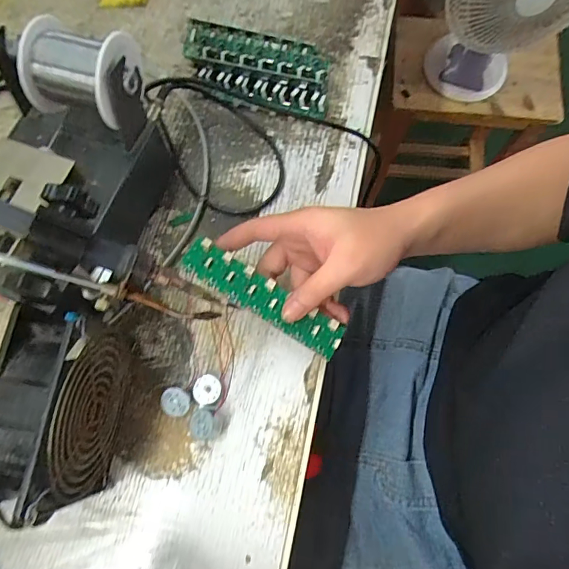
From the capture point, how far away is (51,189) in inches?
9.92

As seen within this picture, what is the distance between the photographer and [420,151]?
110.9cm

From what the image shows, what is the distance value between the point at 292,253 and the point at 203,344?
0.111m

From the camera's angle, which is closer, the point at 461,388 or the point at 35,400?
the point at 35,400

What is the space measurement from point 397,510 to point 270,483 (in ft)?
0.518

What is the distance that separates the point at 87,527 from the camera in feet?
1.039

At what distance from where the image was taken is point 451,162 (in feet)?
3.697

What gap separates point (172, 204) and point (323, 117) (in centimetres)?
17.3

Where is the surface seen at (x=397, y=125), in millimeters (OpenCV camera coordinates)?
(261, -366, 1015)

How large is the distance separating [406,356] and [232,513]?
238 millimetres

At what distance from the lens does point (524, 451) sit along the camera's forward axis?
34.4cm

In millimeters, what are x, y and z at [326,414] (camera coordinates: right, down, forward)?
(51, 162, 528)

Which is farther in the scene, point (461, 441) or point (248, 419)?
point (461, 441)

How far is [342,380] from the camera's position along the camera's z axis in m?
0.517

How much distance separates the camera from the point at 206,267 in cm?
32.9

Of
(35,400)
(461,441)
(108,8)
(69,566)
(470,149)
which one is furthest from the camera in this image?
(470,149)

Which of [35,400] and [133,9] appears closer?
[35,400]

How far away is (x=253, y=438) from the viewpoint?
0.342m

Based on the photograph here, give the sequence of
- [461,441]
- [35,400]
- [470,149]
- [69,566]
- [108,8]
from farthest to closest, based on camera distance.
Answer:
[470,149] → [108,8] → [461,441] → [69,566] → [35,400]

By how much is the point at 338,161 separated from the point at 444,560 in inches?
15.45

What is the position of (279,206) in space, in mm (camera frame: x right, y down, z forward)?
(-6, -73, 409)

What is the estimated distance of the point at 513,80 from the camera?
0.809 m

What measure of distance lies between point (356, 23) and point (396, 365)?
14.44 inches
